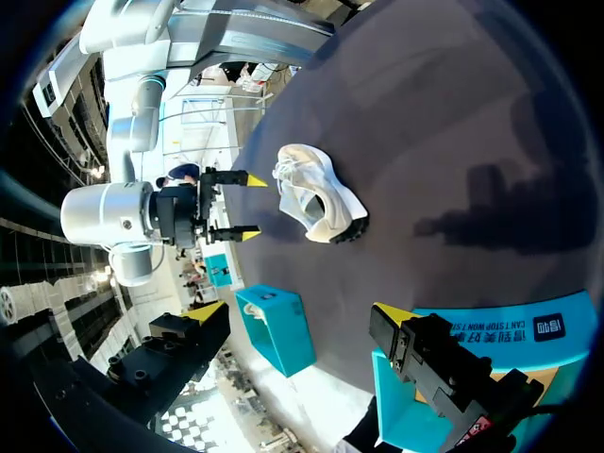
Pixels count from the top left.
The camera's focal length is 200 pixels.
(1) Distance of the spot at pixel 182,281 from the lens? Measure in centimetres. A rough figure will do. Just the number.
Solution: 629
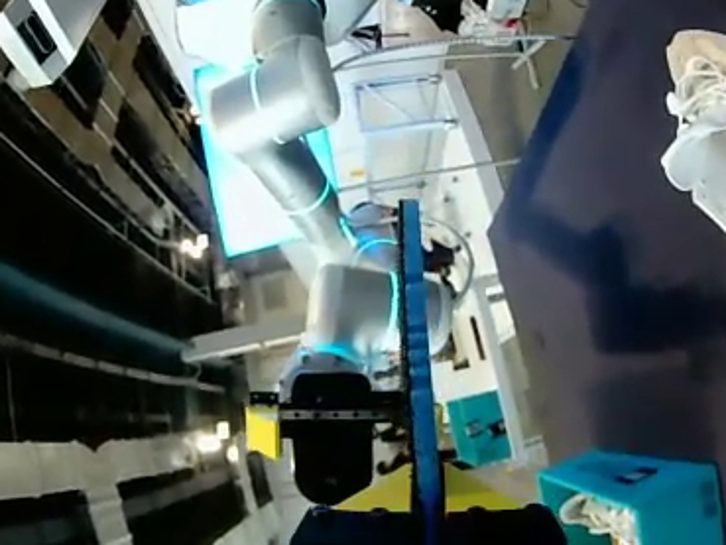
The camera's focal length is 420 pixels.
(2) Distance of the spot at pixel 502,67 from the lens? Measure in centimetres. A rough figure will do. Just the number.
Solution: 244
